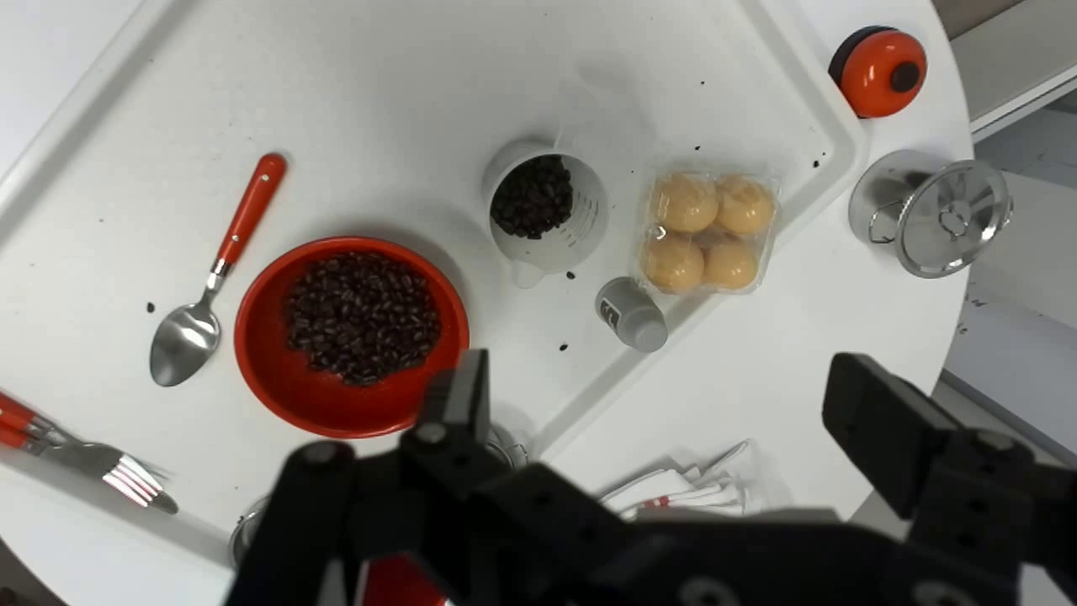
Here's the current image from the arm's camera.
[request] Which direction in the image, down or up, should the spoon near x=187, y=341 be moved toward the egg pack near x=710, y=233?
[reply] up
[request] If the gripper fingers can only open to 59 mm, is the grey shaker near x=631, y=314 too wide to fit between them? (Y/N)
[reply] N
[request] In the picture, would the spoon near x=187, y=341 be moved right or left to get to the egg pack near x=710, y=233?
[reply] right
